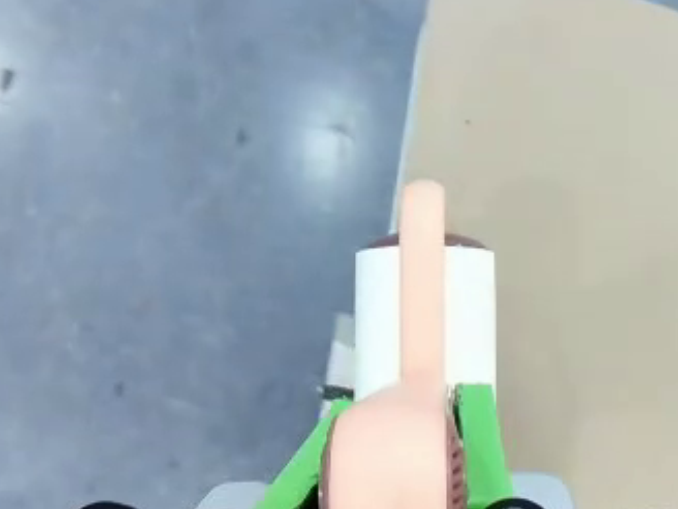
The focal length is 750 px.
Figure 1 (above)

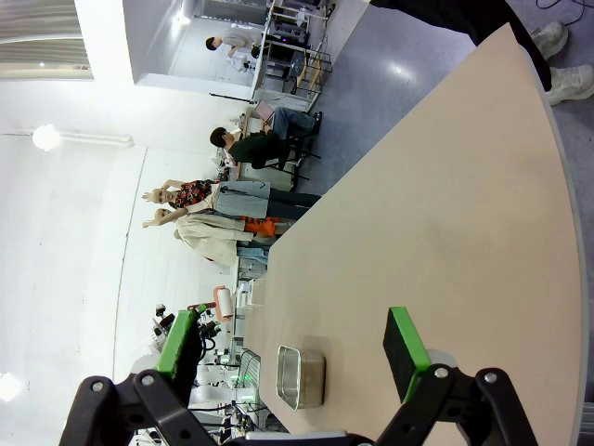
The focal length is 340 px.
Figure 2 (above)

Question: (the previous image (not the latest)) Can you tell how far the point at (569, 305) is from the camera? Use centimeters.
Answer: The camera is 29.5 cm from the point at (569, 305).

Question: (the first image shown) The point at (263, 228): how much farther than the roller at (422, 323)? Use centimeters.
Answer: Approximately 101.2 cm.

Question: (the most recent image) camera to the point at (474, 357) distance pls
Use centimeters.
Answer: It's 28.3 cm away.

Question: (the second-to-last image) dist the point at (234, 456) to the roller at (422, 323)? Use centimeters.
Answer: Somewhere around 100.0 cm.

